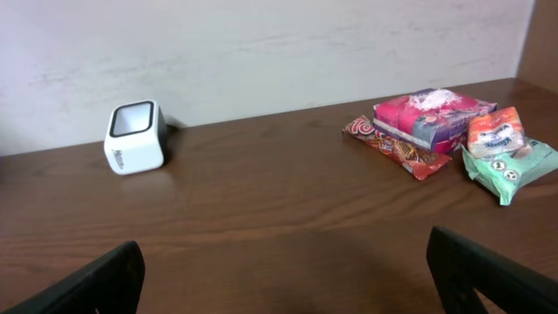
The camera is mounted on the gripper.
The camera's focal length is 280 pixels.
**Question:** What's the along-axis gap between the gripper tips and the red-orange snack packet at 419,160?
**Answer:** 26.6cm

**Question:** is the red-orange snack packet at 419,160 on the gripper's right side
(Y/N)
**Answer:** Y

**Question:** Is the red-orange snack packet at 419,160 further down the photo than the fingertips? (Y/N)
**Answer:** N

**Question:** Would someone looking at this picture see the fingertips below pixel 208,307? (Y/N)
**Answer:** N

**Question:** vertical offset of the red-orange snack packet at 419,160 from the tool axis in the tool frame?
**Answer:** down by 9.0cm

